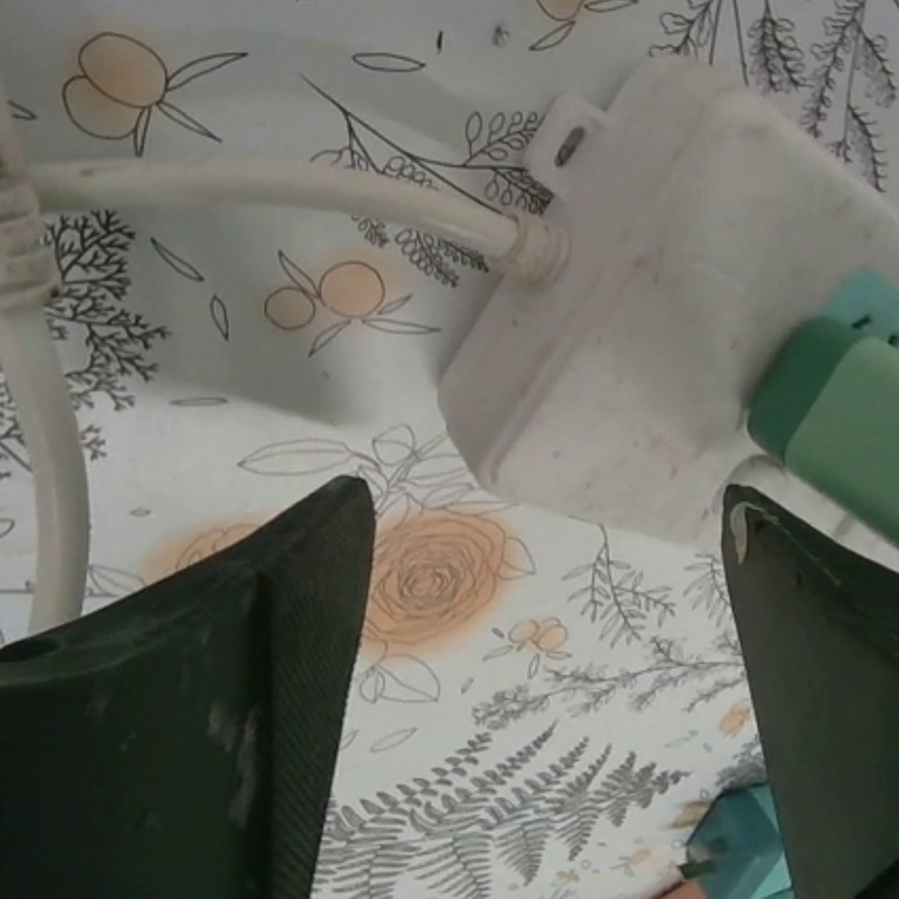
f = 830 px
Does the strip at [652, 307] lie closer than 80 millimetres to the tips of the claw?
yes
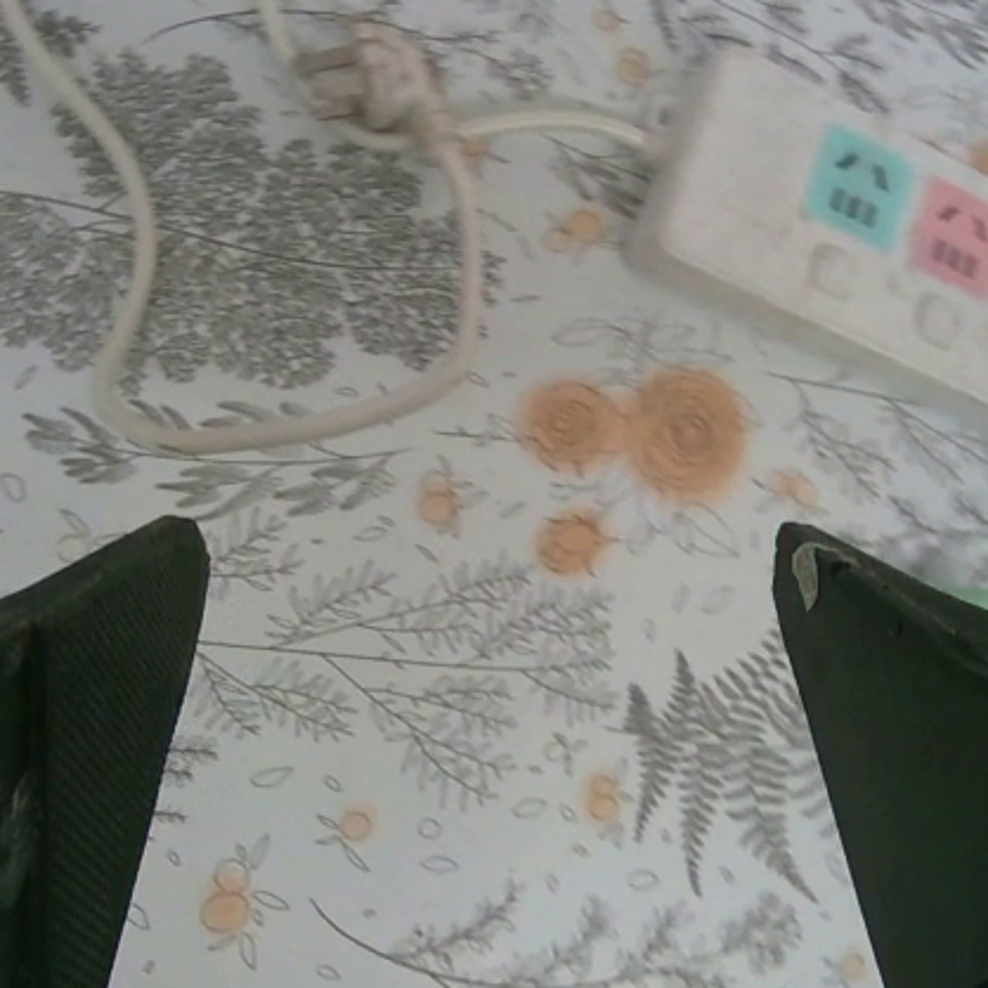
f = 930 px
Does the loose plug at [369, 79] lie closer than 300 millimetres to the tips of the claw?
yes
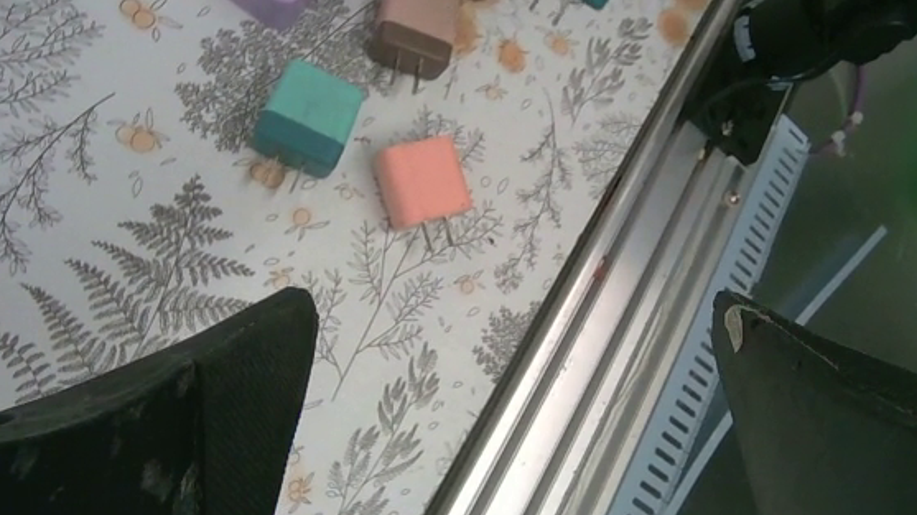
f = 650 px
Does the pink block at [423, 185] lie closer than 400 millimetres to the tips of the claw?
yes
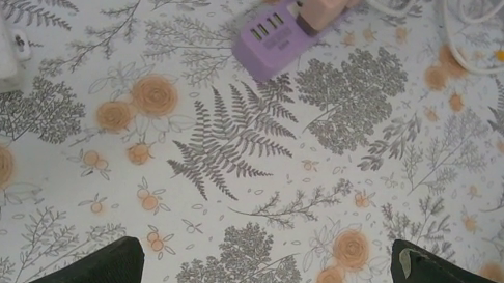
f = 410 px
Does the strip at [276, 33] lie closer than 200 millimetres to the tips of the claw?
no
